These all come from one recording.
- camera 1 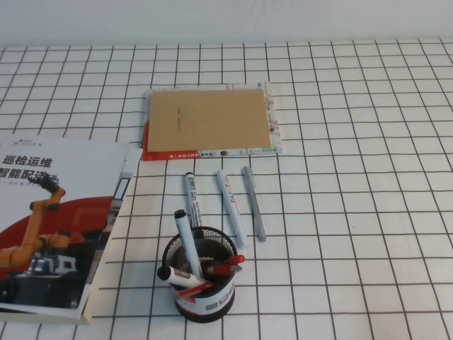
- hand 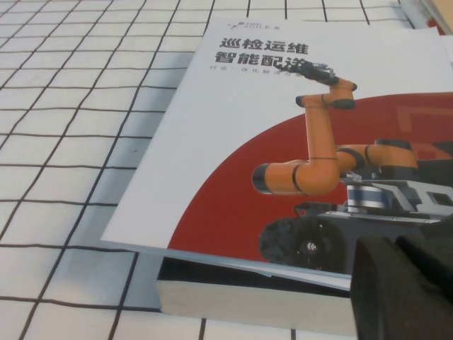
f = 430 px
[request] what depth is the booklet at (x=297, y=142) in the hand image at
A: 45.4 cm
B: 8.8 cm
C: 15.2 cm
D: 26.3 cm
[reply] D
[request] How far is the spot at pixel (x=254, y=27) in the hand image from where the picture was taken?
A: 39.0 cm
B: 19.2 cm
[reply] A
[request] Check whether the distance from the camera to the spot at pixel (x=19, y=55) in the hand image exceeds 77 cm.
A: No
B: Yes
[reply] A
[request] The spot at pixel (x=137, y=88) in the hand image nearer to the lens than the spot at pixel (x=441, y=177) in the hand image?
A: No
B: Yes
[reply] A
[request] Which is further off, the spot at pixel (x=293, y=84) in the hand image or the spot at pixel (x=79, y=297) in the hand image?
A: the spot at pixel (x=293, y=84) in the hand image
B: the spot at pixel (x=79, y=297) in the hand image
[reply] A
